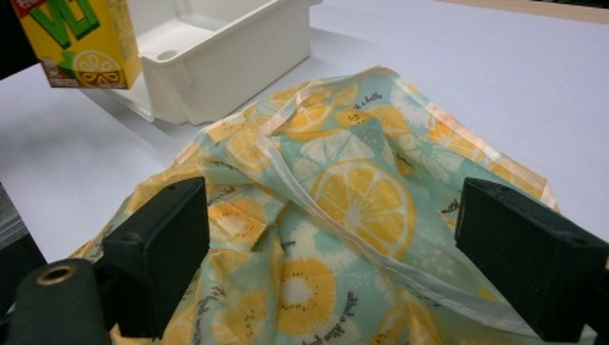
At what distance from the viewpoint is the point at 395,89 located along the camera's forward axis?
0.196m

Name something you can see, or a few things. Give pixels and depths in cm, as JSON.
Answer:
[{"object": "bin", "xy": [223, 49], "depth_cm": 26.3}, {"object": "carton", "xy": [78, 39], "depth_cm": 23.6}]

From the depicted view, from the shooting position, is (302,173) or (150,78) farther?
(150,78)

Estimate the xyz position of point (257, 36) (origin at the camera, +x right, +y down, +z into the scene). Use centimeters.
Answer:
(-4.2, -12.5, 28.6)

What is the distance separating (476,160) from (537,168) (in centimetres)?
8.8

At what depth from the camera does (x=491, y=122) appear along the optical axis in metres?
0.253

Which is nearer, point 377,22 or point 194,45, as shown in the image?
point 194,45

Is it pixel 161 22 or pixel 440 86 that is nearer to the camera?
pixel 440 86

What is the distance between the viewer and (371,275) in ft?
0.456

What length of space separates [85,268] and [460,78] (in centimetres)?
32.3

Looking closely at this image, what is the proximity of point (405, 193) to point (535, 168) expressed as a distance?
0.150 m

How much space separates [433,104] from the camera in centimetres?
18.8

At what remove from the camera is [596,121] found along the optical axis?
0.237m

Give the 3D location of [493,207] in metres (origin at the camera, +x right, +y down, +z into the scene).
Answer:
(0.048, 0.009, 0.078)

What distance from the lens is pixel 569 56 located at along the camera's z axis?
29.2 cm

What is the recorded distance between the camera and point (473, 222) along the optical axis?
0.086 meters

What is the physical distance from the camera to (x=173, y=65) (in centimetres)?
23.9

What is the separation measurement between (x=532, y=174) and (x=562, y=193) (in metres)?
0.076
